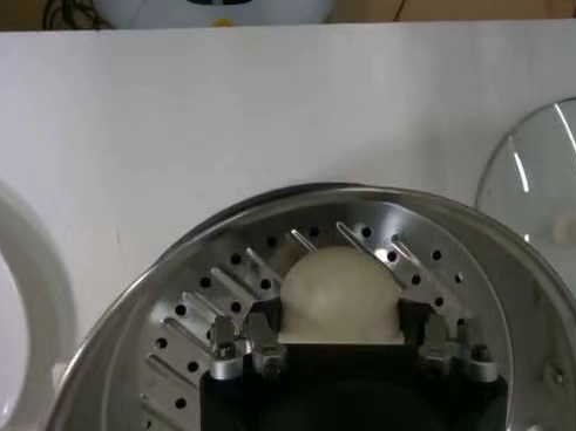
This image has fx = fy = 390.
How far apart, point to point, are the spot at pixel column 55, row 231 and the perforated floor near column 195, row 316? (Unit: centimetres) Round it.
Just about 21 cm.
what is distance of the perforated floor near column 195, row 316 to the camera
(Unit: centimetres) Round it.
I'd estimate 24 cm.
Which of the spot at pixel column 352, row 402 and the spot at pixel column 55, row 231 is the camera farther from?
Looks like the spot at pixel column 55, row 231.
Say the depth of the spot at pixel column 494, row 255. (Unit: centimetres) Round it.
Looks like 24 cm.
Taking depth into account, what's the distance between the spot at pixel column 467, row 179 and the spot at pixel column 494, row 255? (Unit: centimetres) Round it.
Somewhere around 20 cm.
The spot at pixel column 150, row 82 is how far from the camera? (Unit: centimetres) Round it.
Depth: 37 cm.
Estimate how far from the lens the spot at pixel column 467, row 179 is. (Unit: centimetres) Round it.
Maybe 41 cm.
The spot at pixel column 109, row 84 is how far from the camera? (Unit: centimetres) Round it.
Close to 37 cm.
